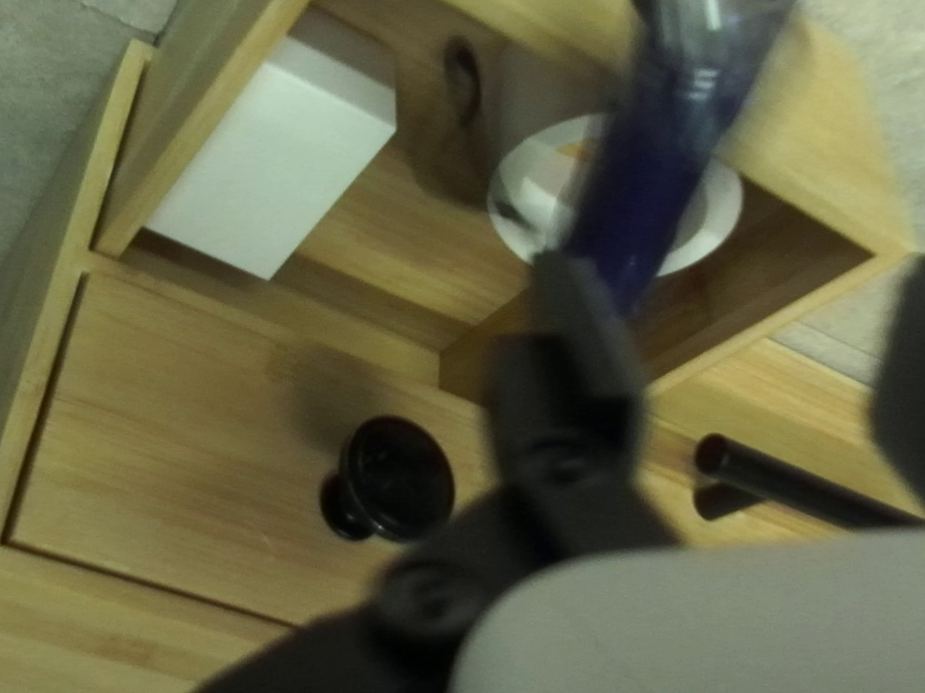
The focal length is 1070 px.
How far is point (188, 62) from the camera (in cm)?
25.5
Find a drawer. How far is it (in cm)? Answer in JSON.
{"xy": [204, 404], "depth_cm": 25.9}
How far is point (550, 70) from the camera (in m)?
0.26
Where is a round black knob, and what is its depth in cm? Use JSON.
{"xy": [391, 486], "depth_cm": 24.6}
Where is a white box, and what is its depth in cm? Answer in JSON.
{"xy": [304, 129], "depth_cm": 25.5}
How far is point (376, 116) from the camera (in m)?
0.25
